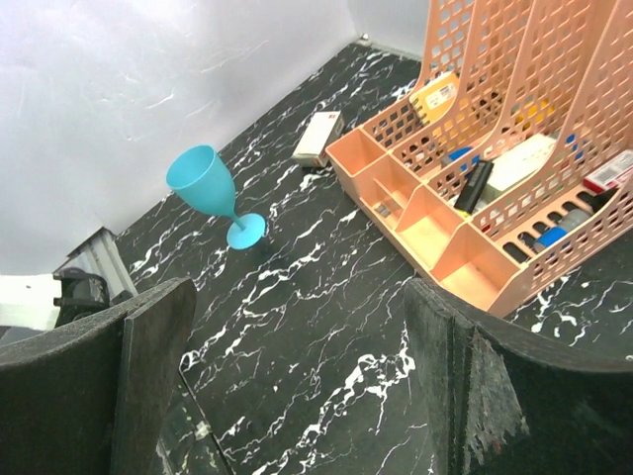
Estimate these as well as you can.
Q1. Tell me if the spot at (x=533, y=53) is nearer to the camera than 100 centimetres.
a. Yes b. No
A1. a.

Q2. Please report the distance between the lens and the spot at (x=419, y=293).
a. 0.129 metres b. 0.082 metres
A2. a.

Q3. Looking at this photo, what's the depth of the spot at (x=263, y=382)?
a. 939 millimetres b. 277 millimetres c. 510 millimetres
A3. c.

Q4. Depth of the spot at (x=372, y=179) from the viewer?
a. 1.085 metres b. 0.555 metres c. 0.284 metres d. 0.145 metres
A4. b.

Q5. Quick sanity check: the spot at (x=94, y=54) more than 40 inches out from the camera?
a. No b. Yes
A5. a.

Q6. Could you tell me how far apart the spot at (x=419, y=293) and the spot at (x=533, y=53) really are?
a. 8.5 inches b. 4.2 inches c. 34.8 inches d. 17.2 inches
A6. d.

